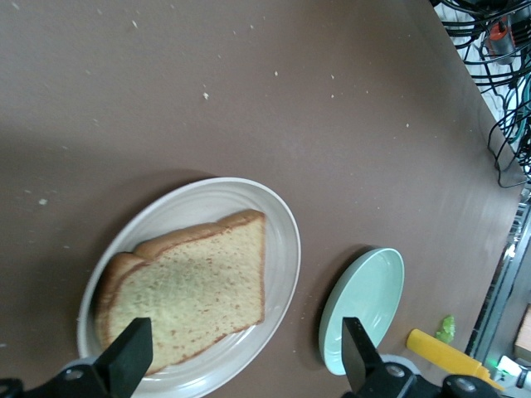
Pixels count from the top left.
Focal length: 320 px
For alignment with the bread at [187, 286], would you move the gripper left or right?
It's left for the bread at [187, 286].
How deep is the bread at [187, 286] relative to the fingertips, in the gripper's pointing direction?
Estimated 3.3 in.
